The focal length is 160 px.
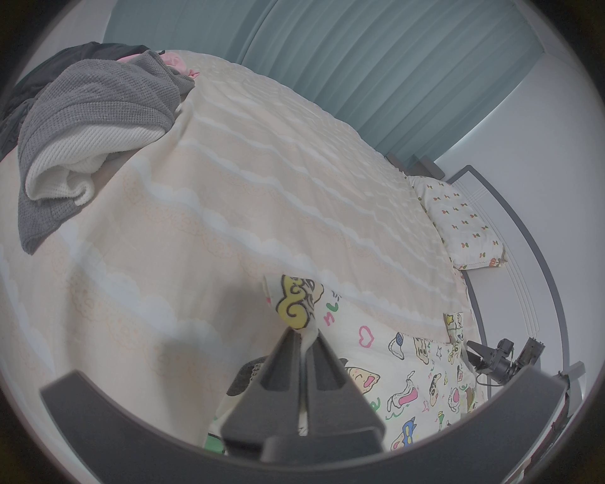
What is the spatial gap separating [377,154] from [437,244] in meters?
0.605

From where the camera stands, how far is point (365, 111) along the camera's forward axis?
3.035 ft

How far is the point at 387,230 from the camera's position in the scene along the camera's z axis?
0.284m

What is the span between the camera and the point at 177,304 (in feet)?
0.246

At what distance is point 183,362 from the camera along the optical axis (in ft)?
0.204

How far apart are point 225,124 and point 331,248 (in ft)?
0.774

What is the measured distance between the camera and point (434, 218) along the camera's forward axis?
0.671 meters

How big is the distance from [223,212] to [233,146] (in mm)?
114

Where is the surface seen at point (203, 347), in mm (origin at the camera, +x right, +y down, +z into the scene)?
(-54, 58, 72)

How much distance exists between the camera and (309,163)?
0.253m

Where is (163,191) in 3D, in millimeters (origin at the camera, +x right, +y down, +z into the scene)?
(-108, -40, 102)

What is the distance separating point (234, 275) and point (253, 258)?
0.064 feet

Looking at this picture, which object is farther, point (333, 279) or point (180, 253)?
point (333, 279)

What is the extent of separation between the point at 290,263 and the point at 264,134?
0.225 m

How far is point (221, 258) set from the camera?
0.104 meters

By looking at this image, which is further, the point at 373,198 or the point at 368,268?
the point at 373,198

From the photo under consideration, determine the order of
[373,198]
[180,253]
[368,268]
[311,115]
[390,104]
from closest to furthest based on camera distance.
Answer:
1. [180,253]
2. [368,268]
3. [373,198]
4. [311,115]
5. [390,104]

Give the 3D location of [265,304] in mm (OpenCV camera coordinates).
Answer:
(-24, 42, 104)

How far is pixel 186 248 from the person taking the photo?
0.307 feet

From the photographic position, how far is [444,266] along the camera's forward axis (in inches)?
17.10

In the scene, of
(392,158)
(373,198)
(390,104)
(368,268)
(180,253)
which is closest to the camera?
(180,253)

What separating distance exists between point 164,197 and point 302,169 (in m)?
0.183

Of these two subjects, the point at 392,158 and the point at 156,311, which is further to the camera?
the point at 392,158
